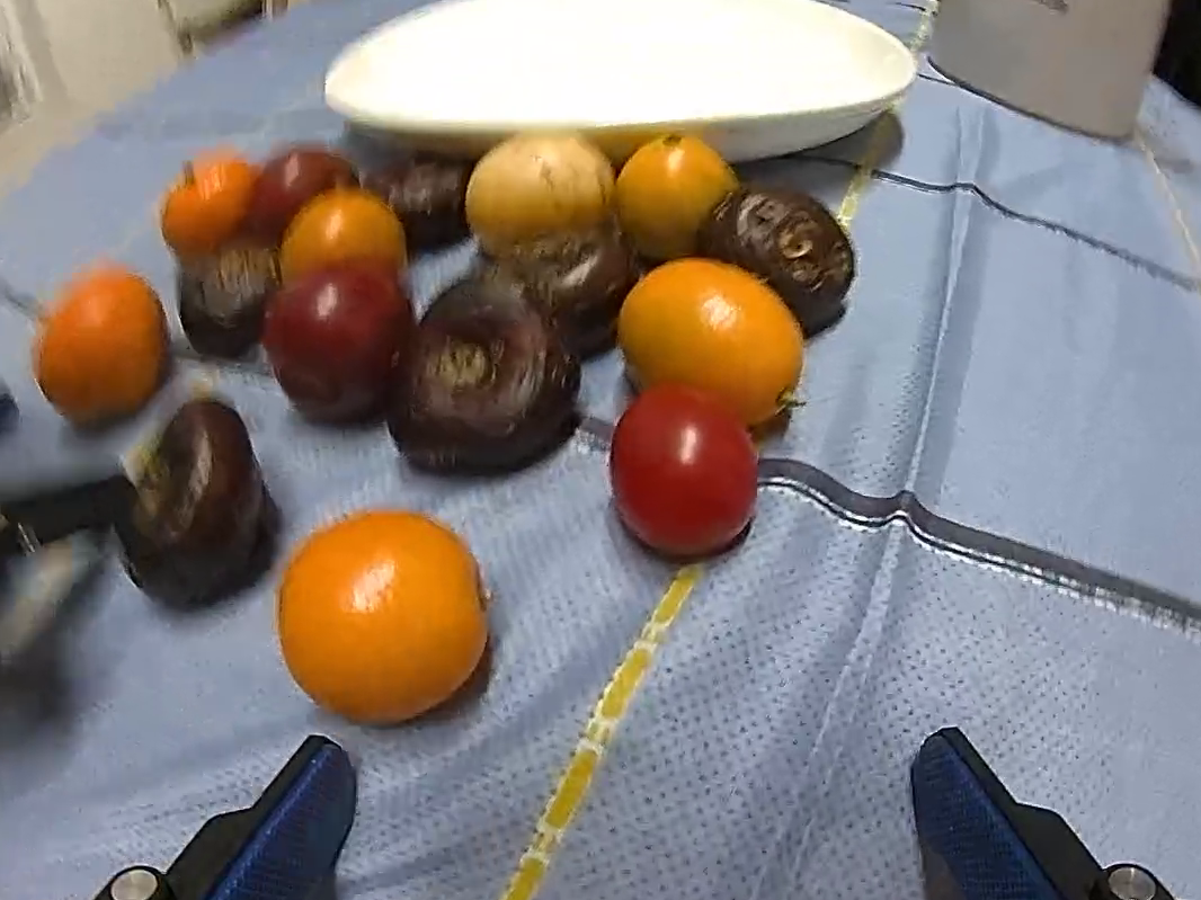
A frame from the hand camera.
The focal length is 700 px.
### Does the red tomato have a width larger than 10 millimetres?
Yes

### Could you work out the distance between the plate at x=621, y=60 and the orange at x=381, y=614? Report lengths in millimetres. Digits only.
318

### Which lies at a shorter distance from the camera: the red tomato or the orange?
orange

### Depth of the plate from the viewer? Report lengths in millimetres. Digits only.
288

